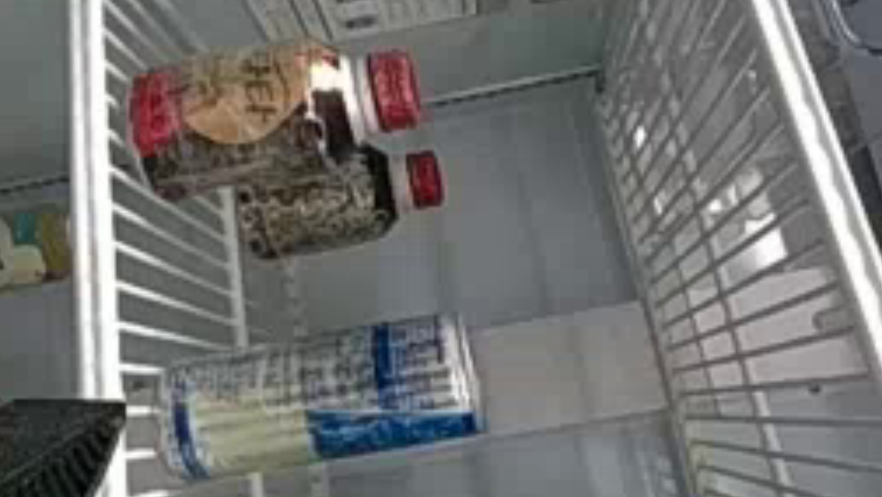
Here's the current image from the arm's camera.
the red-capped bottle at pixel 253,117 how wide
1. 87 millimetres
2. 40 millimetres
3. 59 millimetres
3
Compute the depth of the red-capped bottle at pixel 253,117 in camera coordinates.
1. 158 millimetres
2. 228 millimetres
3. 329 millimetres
3
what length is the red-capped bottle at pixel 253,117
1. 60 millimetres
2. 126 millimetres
2
